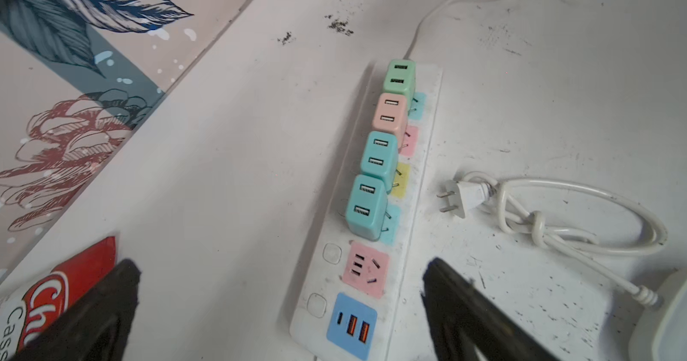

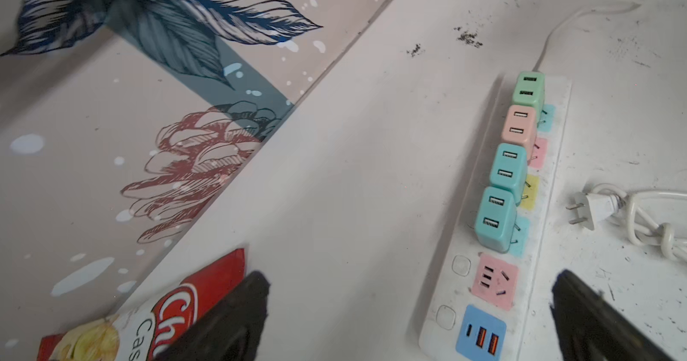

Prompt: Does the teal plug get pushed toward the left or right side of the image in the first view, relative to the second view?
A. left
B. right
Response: A.

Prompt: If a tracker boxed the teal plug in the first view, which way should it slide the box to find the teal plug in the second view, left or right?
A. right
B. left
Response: A.

